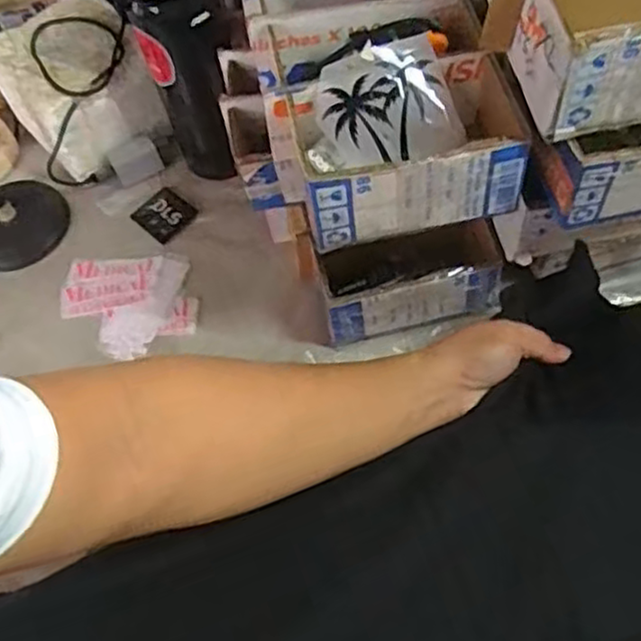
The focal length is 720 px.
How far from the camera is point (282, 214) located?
0.720 metres

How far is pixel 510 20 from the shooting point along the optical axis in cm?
46.0

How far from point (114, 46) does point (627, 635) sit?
0.672 m

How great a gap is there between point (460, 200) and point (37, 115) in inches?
18.70

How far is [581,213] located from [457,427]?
0.573ft

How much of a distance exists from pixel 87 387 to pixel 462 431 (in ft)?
0.815

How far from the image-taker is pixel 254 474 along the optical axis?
0.405 meters

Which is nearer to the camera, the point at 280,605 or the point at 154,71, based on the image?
the point at 280,605

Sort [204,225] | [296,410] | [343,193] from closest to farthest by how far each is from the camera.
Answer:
[296,410] → [343,193] → [204,225]

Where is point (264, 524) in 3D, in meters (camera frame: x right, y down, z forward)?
(-0.035, 0.129, 0.465)

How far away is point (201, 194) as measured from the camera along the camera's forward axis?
77.9 centimetres

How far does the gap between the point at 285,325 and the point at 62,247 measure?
25.8cm

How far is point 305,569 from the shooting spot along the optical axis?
0.456 m

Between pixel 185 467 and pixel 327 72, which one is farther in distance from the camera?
pixel 327 72

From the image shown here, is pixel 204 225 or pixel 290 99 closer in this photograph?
pixel 290 99

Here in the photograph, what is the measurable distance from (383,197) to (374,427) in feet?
0.495

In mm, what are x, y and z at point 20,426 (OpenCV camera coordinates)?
(-119, 42, 298)

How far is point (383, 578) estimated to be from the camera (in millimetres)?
457

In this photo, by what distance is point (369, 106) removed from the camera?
496 mm

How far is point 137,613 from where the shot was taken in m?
0.439

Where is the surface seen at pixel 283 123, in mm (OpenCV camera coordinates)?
(-27, -144, 523)

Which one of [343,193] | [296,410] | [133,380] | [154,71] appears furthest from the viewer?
[154,71]

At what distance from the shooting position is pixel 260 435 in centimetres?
40.3
